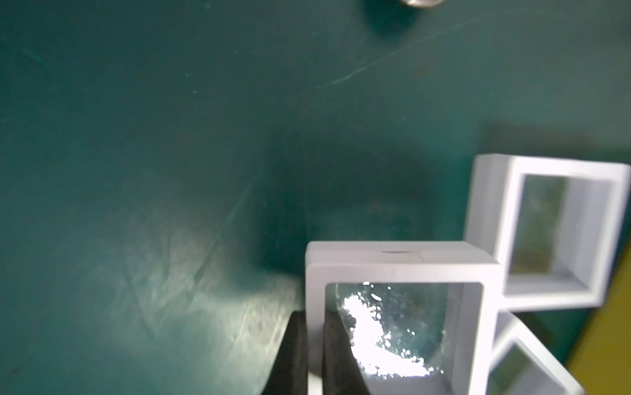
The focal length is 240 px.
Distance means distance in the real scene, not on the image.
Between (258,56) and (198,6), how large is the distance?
27 millimetres

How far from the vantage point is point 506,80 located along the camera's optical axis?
114 mm

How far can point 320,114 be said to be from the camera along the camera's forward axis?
10.2cm

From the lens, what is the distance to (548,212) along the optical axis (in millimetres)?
130

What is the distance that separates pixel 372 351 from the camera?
0.104m

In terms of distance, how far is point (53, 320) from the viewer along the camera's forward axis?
98mm

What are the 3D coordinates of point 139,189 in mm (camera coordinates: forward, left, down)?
(96, 71, -3)

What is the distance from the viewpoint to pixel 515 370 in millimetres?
136

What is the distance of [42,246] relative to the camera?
3.68 inches

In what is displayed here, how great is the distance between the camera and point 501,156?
10.7 centimetres

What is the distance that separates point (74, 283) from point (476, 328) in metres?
0.158

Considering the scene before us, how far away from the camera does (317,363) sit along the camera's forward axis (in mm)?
83

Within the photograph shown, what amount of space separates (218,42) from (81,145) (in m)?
0.064

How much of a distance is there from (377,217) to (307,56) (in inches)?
2.90

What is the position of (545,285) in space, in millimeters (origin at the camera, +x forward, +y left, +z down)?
(122, -120, 43)

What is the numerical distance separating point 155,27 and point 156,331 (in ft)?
0.383

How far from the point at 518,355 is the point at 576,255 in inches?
2.38

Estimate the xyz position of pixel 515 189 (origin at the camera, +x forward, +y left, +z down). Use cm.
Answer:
(10.5, -8.9, -0.4)
